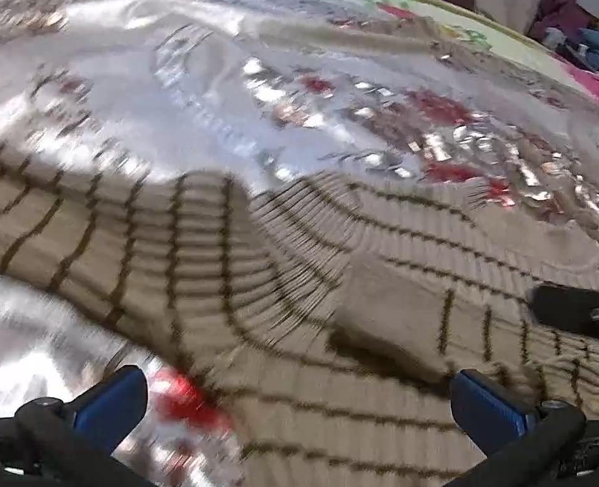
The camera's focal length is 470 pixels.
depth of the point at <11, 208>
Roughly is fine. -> 22 centimeters
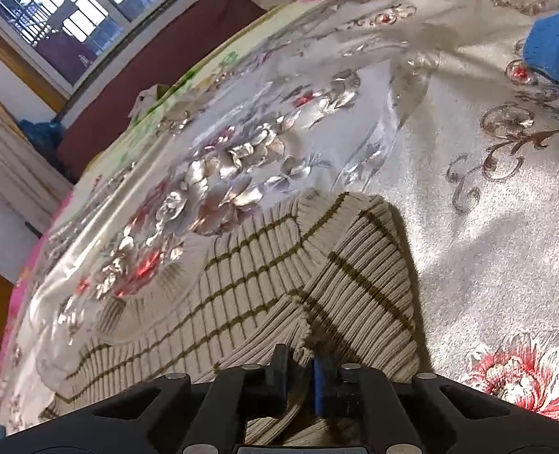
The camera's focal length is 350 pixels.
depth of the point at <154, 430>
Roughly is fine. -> 6 centimeters
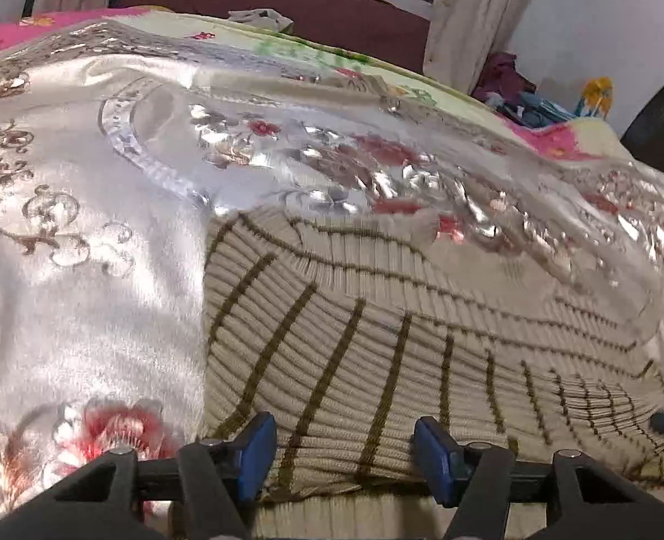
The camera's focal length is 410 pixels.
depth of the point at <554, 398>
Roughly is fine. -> 20 centimeters
